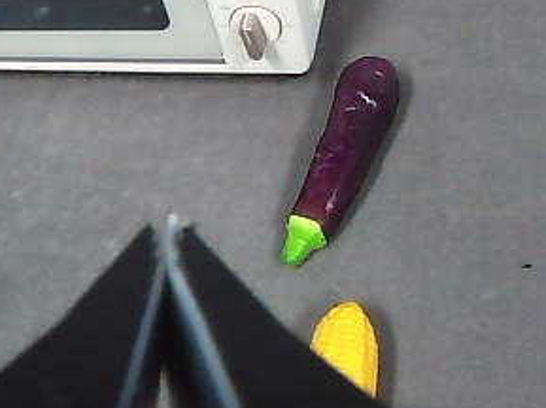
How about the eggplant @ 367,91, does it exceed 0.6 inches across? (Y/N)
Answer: Y
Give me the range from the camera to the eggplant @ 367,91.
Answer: 22.9 inches
